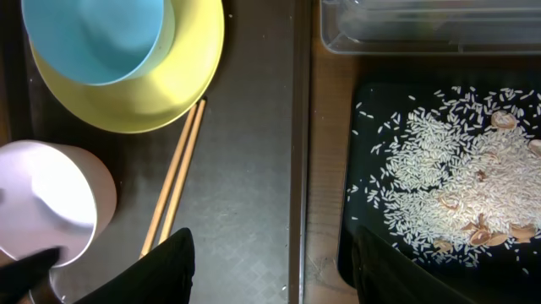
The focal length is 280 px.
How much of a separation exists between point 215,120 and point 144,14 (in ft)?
0.392

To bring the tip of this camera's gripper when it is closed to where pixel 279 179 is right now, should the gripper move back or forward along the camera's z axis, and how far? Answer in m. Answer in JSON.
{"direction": "forward", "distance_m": 0.171}

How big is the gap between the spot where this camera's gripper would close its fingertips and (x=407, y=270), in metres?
0.046

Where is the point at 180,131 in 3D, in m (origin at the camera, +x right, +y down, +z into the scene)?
(-0.086, -0.019, 0.270)

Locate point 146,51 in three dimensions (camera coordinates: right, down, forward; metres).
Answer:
(-0.116, -0.095, 0.260)

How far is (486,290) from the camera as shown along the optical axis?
24.9 cm

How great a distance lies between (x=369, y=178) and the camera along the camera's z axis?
25.6 centimetres

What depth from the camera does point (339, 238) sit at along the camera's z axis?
0.879 feet

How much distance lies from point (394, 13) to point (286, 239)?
219 mm

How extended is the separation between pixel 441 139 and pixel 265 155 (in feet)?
0.522

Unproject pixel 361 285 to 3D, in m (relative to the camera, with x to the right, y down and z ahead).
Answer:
(0.029, 0.042, 0.086)

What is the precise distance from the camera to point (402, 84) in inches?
9.47

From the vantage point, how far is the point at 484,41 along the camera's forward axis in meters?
0.224

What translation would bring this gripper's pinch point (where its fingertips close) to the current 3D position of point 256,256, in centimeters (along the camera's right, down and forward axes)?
(-1.1, 7.3, 18.4)

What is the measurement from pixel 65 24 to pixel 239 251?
0.270 m

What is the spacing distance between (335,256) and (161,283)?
23.4cm

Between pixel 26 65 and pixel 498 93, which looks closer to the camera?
pixel 498 93

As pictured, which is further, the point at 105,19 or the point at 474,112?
the point at 105,19

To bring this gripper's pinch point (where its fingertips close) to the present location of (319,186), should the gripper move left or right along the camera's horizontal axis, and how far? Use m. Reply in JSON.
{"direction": "right", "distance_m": 0.050}

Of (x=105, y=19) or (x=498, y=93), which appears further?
(x=105, y=19)

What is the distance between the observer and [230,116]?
26.3 centimetres

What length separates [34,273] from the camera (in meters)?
0.171

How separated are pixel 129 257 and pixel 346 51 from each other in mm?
304

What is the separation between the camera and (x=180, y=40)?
0.254m

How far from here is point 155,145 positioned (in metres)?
0.275
